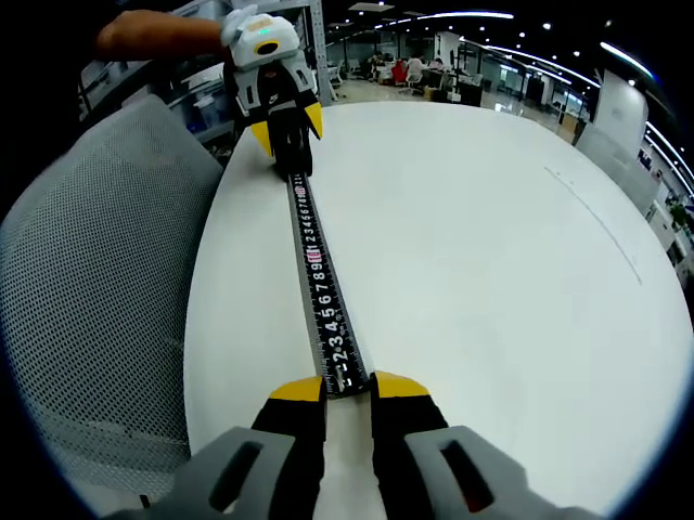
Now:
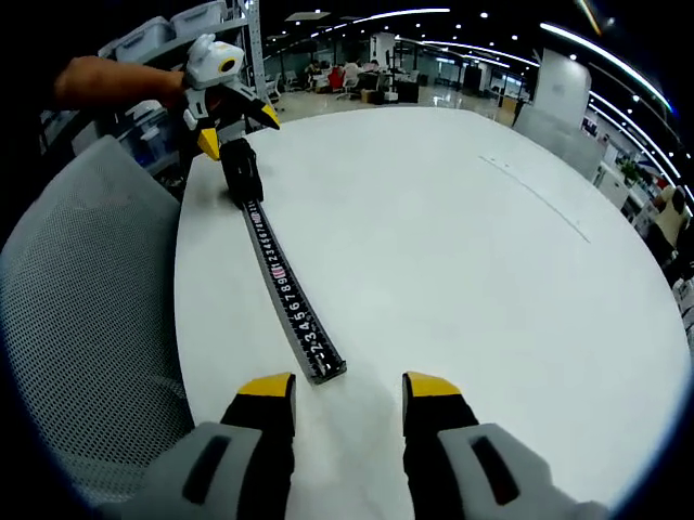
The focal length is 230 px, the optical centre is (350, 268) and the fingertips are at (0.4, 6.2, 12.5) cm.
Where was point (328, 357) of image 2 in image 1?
[351, 371]
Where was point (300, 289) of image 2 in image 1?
[336, 281]
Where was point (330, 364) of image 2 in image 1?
[351, 380]
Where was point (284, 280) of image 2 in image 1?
[319, 266]
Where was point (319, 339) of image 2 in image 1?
[345, 346]
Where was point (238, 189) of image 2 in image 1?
[284, 159]
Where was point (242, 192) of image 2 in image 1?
[289, 163]
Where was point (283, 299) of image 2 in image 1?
[313, 288]
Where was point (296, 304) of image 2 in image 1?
[327, 298]
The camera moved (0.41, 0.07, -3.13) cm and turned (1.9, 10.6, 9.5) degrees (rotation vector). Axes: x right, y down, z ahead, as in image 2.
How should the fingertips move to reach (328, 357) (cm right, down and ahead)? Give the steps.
Same point in image 1: (351, 371)
Lens distortion: small
Without the rotation = (351, 371) rotated by (-1.9, -10.6, -9.5) degrees = (326, 383)
Parallax in y = 383 - 357 = 26 px
Pixels from centre = 383 - 268 = 115 px
Depth = (focal length * move down - pixels from centre * move ahead) / parallax = (230 * 0.07 - 115 * (-3.13)) / 26 = (16.1 - (-359.95)) / 26 = 376.05 / 26 = 14.5 cm
Right of the camera ≈ -1.5 cm
Down from the camera ≈ 6.0 cm
From the fingertips = (right, down, depth) - fingertips = (-1.5, 6.0, 14.5) - (0.4, 6.2, 12.5) = (-1.9, -0.2, 2.0) cm
Between the fingers? no
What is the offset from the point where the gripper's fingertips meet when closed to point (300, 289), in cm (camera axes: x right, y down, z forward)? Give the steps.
Same point in image 1: (336, 281)
Lens distortion: small
Without the rotation = (336, 281) rotated by (-1.9, -10.6, -9.5) degrees = (295, 295)
Parallax in y = 295 - 289 = 6 px, too small to triangulate
Depth by eye ≈ 18.7 cm
Right of the camera = (x - centre x) * depth / focal length = (300 - 350) * 18.7 / 230 = -4.1 cm
Down from the camera = (y - centre y) * depth / focal length = (289 - 268) * 18.7 / 230 = 1.7 cm
From the fingertips = (right, down, depth) - fingertips = (-4.1, 1.7, 18.7) - (0.4, 6.2, 12.5) = (-4.5, -4.5, 6.2) cm
Between the fingers? no
